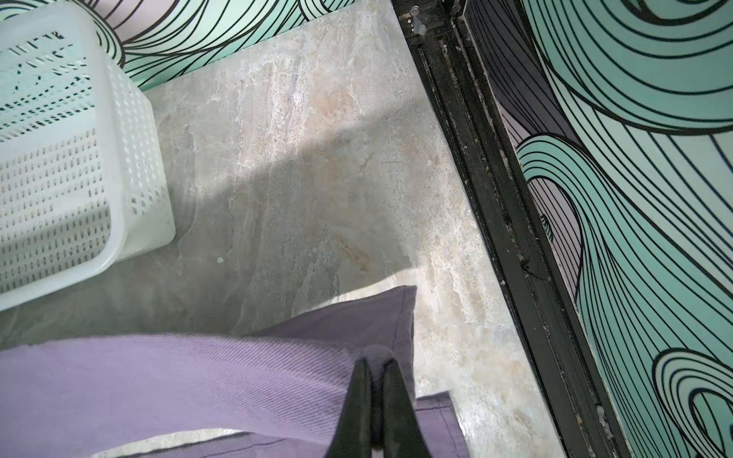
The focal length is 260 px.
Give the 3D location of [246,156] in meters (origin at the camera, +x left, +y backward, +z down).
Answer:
(0.159, -0.331, -0.085)

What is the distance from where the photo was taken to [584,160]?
9.92 inches

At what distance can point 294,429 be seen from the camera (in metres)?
0.119

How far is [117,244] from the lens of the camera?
23.3cm

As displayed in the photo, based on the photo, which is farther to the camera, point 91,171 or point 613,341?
point 91,171

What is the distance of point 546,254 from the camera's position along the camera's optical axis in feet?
1.080

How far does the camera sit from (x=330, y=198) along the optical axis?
318 mm

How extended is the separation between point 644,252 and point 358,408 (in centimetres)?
28.7

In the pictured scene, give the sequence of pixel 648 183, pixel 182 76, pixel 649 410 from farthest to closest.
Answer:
1. pixel 182 76
2. pixel 649 410
3. pixel 648 183

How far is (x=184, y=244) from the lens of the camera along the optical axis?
0.324m

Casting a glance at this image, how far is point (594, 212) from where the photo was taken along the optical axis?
25.9cm

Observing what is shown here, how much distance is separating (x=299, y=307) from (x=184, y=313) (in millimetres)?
145

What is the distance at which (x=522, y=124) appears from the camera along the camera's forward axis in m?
0.319

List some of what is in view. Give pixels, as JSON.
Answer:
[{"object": "white mesh basket", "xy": [60, 159]}]

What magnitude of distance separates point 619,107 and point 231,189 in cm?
40.0

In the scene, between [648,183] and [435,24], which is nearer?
[648,183]

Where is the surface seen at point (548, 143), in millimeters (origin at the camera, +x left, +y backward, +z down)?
(-202, -289, -88)

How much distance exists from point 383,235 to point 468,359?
162 mm
